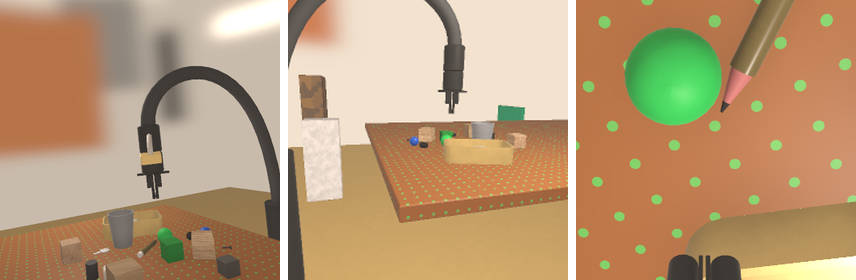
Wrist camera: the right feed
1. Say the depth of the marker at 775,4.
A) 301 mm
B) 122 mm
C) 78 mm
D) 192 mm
D) 192 mm
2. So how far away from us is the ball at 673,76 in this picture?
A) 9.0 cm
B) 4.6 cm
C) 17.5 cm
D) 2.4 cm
C) 17.5 cm
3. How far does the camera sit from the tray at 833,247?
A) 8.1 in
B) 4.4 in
A) 8.1 in
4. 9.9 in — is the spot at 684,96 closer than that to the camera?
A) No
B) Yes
B) Yes
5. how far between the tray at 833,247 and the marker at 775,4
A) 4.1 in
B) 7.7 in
A) 4.1 in
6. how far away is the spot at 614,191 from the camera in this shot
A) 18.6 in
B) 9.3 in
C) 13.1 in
B) 9.3 in
